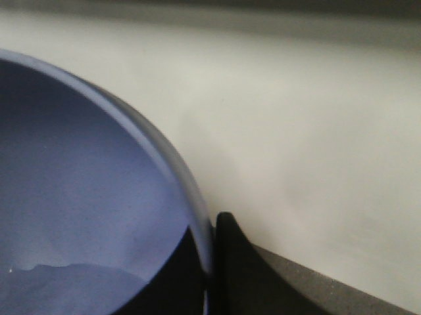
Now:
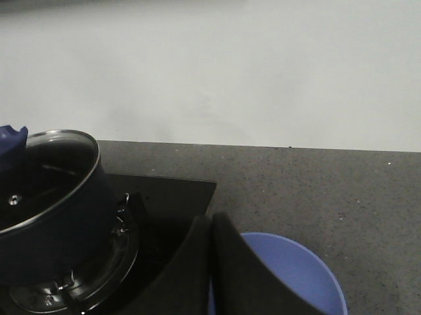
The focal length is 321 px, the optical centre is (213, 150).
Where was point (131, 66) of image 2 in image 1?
[258, 139]
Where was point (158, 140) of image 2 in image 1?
[256, 242]
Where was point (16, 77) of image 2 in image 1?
hidden
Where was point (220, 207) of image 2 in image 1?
out of view
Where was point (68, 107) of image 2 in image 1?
hidden
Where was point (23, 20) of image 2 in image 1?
[121, 38]
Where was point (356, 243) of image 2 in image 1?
out of view
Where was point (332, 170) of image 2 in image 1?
out of view
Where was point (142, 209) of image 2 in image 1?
out of view
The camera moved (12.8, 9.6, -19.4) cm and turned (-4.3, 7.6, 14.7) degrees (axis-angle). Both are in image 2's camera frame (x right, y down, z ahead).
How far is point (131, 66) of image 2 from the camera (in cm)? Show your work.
Same point in image 1: (258, 139)
Lens distortion: small
With the camera's turn undone = (258, 139) rotated by (4.3, -7.6, -14.7) degrees = (208, 110)
Parallax in x = 208 − 131 = 77 px
Pixels from centre = 208 − 213 = -5 px
Depth = (focal length × move right − pixels from centre × move ahead) ÷ parallax = (321 × 12.8 − (-5) × (-19.4)) ÷ 77 = (4108.8 − 97) ÷ 77 = 4011.8 ÷ 77 = 52.1 cm
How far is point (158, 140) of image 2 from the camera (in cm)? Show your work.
Same point in image 1: (256, 242)
Lens distortion: small
With the camera's turn undone = (256, 242) rotated by (4.3, -7.6, -14.7) degrees = (231, 208)
Parallax in x = 231 − 158 = 73 px
Pixels from centre = 231 − 213 = 18 px
Depth = (focal length × move right − pixels from centre × move ahead) ÷ parallax = (321 × 12.8 − 18 × (-19.4)) ÷ 73 = (4108.8 − (-349.2)) ÷ 73 = 4458 ÷ 73 = 61.1 cm
